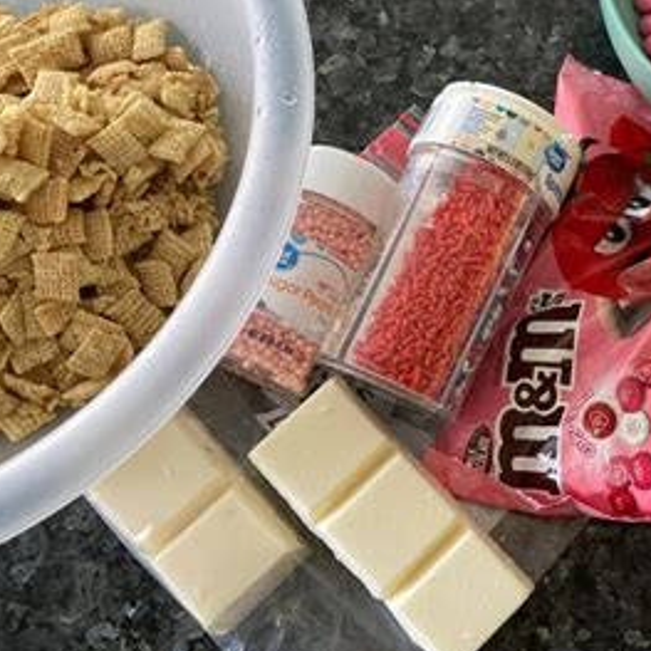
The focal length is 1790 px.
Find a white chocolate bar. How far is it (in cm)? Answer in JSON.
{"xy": [392, 525], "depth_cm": 62.9}
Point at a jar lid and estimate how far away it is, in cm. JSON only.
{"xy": [506, 137], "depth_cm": 65.1}
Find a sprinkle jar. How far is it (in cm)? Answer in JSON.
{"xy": [456, 243], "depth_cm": 65.0}
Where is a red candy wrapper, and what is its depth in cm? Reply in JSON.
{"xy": [617, 325], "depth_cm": 66.7}
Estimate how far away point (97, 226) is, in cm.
58.4
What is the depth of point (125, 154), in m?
0.582
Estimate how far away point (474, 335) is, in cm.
65.8
